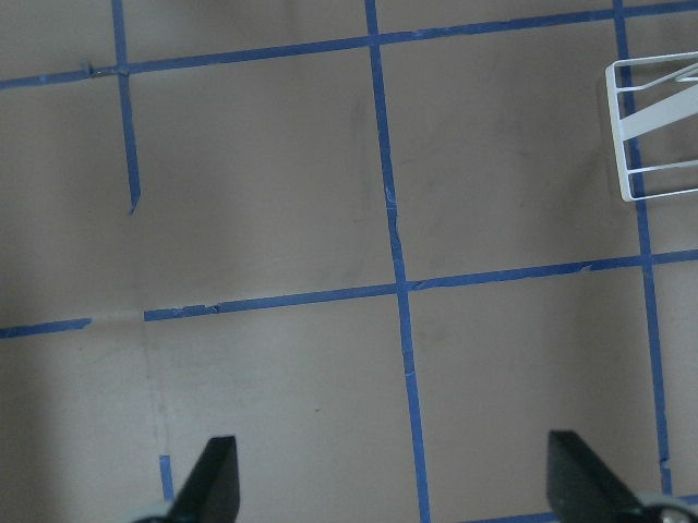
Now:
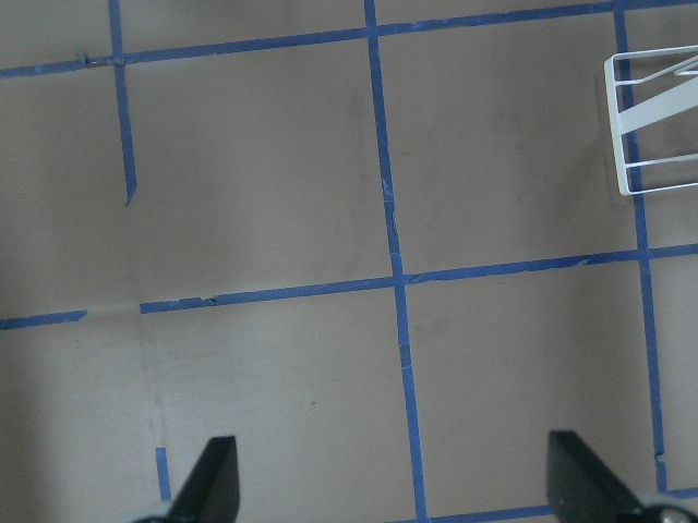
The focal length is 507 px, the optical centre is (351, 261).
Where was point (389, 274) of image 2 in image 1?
[393, 280]
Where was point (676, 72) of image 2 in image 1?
[677, 79]
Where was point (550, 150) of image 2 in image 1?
[552, 157]
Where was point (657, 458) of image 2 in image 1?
[662, 464]
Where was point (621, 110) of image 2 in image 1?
[622, 117]
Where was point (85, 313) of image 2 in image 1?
[89, 321]
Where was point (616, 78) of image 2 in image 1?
[617, 85]
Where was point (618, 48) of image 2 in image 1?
[620, 55]
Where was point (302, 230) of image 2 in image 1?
[305, 237]
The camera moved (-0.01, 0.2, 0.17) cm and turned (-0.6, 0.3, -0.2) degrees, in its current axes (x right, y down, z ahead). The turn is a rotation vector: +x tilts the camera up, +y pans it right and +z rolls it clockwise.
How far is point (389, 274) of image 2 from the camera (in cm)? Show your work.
In image 1: (393, 280)
Lens distortion: small
Without the rotation = (393, 280) rotated by (0.6, -0.3, 0.2) degrees = (390, 275)
Parallax in x = 390 - 389 = 1 px, too small to triangulate
Estimated depth ≈ 49.0 cm
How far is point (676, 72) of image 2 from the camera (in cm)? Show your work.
In image 1: (677, 79)
Lens distortion: small
Without the rotation = (677, 79) rotated by (0.6, -0.3, 0.2) degrees = (675, 75)
Parallax in y = 75 - 72 = 3 px, too small to triangulate
Estimated depth ≈ 48.1 cm
